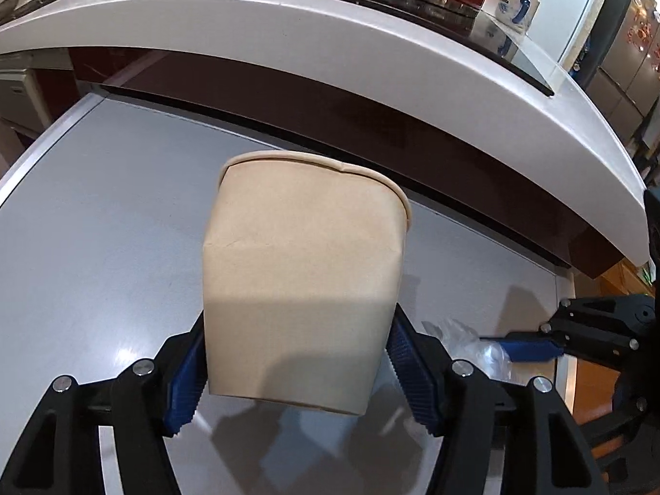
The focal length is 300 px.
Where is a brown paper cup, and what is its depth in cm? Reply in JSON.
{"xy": [304, 281], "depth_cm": 8.8}
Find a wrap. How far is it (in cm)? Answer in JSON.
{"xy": [464, 339], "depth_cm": 13.7}
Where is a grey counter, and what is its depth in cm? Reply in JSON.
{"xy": [86, 261], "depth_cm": 15.9}
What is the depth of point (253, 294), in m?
0.088
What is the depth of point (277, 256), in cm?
9.2
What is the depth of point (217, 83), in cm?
18.8
